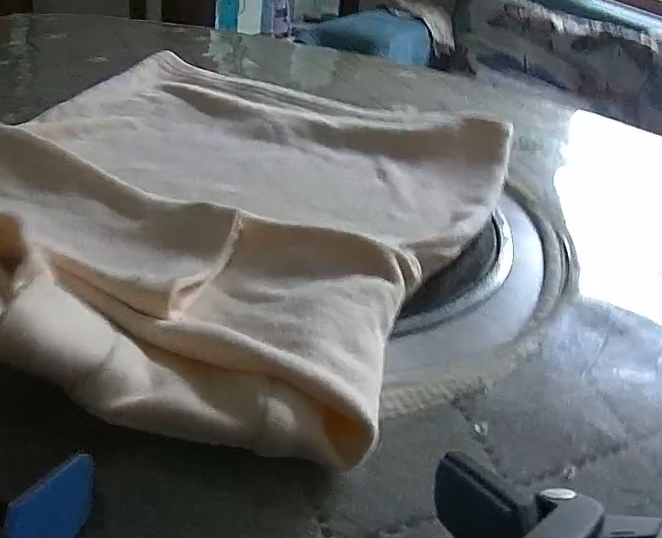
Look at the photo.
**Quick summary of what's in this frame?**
A cream-coloured cloth lies loosely folded on a dark, shiny tabletop, partly covering a round plate-like item, with gripper parts at the bottom edge.

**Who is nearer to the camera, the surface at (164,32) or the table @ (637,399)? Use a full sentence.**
Looking at the surface at (164,32) and the table @ (637,399), the camera sits closer to the table @ (637,399).

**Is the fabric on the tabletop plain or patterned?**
It's plain cream with no printed pattern, just folds and a visible seam.

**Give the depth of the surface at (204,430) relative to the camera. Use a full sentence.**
Relative to the camera, the surface at (204,430) sits at a depth of 16.0 cm.

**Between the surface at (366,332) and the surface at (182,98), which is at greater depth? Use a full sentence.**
From the camera's viewpoint, the farther of the surface at (366,332) and the surface at (182,98) is the surface at (182,98).

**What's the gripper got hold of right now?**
Nothing, it's empty

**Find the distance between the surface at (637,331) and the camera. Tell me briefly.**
The scene depth at the surface at (637,331) is 25.0 cm.

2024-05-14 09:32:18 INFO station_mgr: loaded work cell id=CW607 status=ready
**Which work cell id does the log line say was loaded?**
The log gives the work cell id as CW607.

